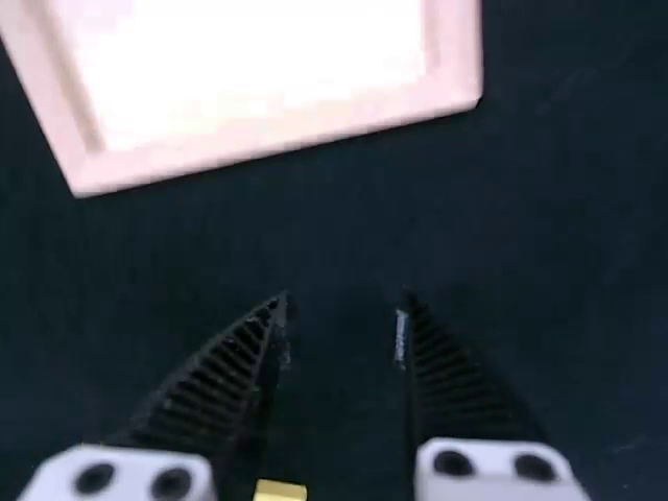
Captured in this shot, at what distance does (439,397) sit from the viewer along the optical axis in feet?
0.307

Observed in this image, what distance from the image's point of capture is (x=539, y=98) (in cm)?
15.0

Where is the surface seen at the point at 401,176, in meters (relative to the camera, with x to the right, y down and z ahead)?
(0.024, -0.022, 0.158)

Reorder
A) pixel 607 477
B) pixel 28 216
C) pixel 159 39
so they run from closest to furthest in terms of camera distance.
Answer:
pixel 159 39
pixel 28 216
pixel 607 477

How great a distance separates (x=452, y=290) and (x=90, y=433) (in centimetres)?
15.9

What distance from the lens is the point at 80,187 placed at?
0.150 metres

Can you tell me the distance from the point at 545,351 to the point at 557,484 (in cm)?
13.8

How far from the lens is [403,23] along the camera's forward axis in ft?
0.447

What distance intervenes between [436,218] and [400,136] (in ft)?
0.108

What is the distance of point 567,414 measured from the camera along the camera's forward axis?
215 mm

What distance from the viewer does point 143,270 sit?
0.545 feet

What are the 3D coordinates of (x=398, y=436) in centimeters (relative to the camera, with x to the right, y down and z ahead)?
(3.1, 8.7, 21.3)

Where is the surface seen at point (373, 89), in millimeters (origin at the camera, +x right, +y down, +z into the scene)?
(14, -46, 143)

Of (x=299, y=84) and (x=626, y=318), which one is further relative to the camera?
(x=626, y=318)

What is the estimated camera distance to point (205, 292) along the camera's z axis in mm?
172

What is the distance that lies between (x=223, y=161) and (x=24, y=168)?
0.202 ft

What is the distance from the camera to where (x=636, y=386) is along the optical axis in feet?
0.691

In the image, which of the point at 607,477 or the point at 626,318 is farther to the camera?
the point at 607,477

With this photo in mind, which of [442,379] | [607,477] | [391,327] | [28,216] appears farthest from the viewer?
[607,477]

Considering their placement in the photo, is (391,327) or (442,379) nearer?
(442,379)

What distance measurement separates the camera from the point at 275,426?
0.204m

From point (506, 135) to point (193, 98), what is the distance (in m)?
0.099

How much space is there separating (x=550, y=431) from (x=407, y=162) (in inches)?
5.93
